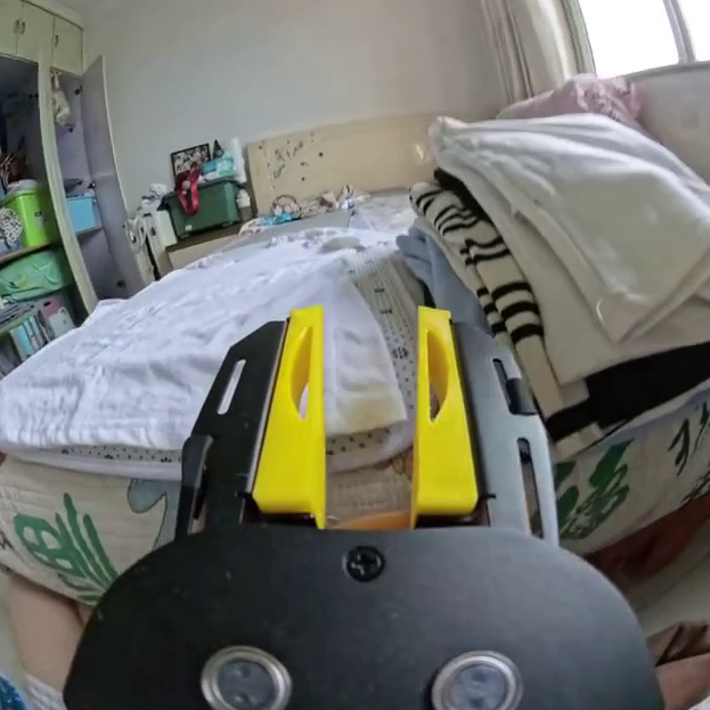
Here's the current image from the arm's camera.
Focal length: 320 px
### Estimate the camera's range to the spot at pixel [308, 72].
About 195.2 cm from the camera.

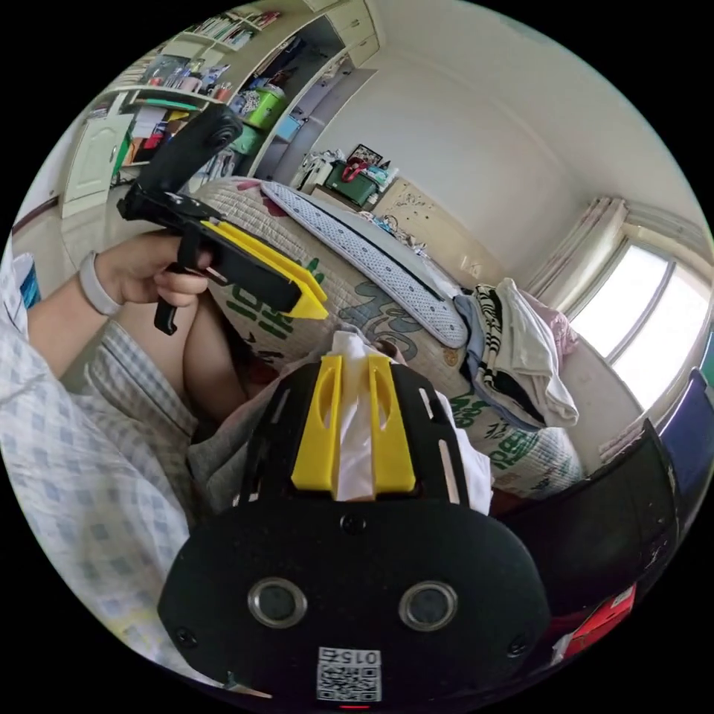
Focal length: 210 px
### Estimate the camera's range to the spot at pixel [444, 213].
About 219.0 cm from the camera.

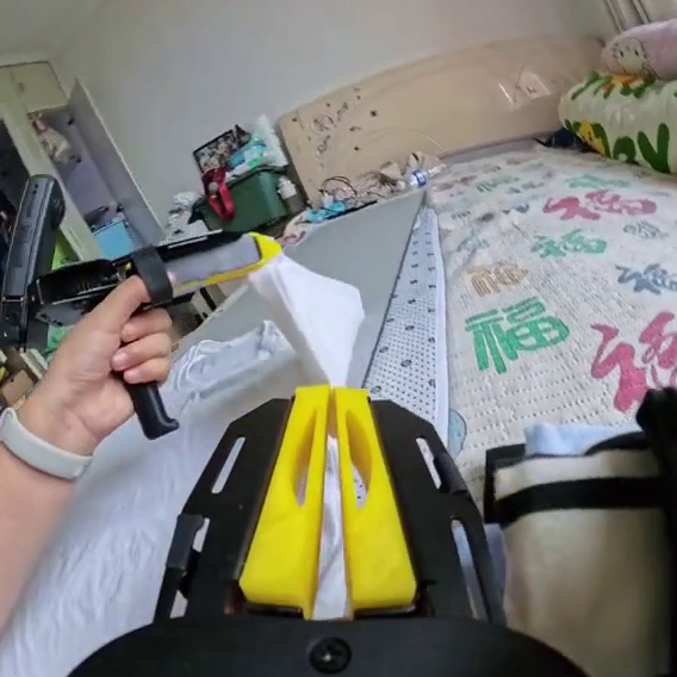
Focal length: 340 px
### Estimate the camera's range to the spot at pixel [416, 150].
About 194.1 cm from the camera.

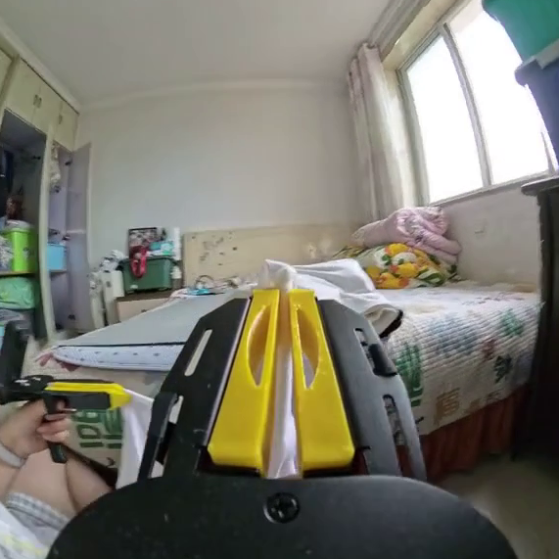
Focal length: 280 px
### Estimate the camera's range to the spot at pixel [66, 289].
About 281.7 cm from the camera.

